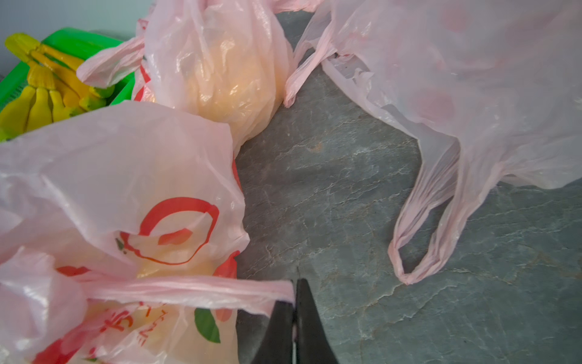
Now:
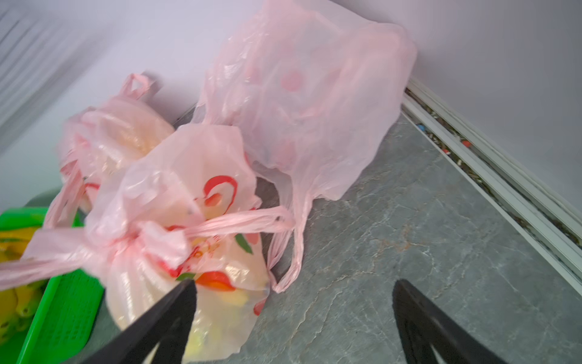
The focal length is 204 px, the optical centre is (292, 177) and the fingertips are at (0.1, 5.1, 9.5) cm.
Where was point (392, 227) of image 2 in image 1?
[560, 243]
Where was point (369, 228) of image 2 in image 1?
[521, 230]
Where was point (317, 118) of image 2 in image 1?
[495, 73]
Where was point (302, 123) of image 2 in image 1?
[466, 76]
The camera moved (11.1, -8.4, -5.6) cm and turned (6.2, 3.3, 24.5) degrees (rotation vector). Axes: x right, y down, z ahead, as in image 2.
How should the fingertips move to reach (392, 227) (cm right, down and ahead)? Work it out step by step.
In image 1: (560, 243)
Lens distortion: small
With the camera's turn undone = (560, 243) rotated by (-6.2, -3.3, -24.5) degrees = (540, 152)
Shift in x = 540 - 392 = 148 px
Pixels from centre = 540 - 292 = 248 px
Depth = (focal length · move right - pixels from centre · move ahead) / shift = (204 · 11.1 - 248 · (-5.6)) / 148 = (2264.4 - (-1388.8)) / 148 = 3653.2 / 148 = 24.7 cm
Right of the camera ≈ 12.1 cm
Down from the camera ≈ 5.7 cm
From the fingertips = (right, down, depth) - fingertips = (12.1, 5.7, 24.7) - (0.1, 5.1, 9.5) = (12.0, 0.6, 15.2) cm
If I closed now, would that point be between the fingertips? no
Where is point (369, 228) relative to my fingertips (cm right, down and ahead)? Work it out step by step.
In image 1: (521, 230)
Lens distortion: small
With the camera's turn undone = (521, 230) rotated by (-6.2, -3.3, -24.5) degrees = (503, 156)
Shift in x = 503 - 369 = 134 px
Pixels from centre = 503 - 292 = 211 px
Depth = (focal length · move right - pixels from centre · move ahead) / shift = (204 · 11.1 - 211 · (-5.6)) / 134 = (2264.4 - (-1181.6)) / 134 = 3446 / 134 = 25.7 cm
Right of the camera ≈ 9.7 cm
Down from the camera ≈ 6.0 cm
From the fingertips = (right, down, depth) - fingertips = (9.7, 6.0, 25.7) - (0.1, 5.1, 9.5) = (9.6, 0.9, 16.2) cm
If I closed now, would that point be between the fingertips? no
